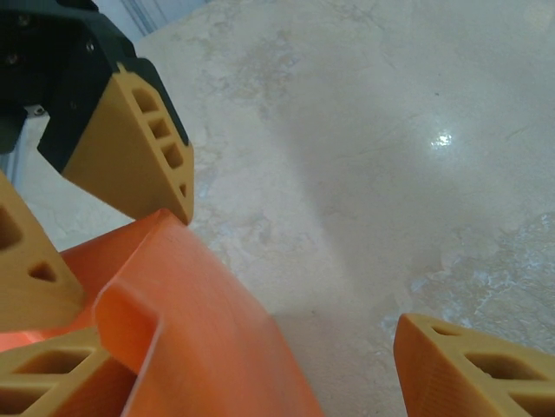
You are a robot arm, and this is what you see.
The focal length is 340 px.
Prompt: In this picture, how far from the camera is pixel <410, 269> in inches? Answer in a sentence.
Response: The distance from the camera to pixel <410, 269> is 9.1 inches.

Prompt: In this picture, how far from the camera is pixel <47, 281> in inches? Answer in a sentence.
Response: The distance from the camera to pixel <47, 281> is 3.3 inches.

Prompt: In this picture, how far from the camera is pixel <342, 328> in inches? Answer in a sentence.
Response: The distance from the camera to pixel <342, 328> is 8.9 inches.

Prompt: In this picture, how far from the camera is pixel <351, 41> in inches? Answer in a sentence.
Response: The distance from the camera to pixel <351, 41> is 14.6 inches.

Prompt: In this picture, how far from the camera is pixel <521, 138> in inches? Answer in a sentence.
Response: The distance from the camera to pixel <521, 138> is 10.1 inches.

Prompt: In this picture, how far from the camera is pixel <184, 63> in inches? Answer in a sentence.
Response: The distance from the camera to pixel <184, 63> is 17.5 inches.

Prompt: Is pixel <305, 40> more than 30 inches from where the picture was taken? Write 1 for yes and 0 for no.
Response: 0

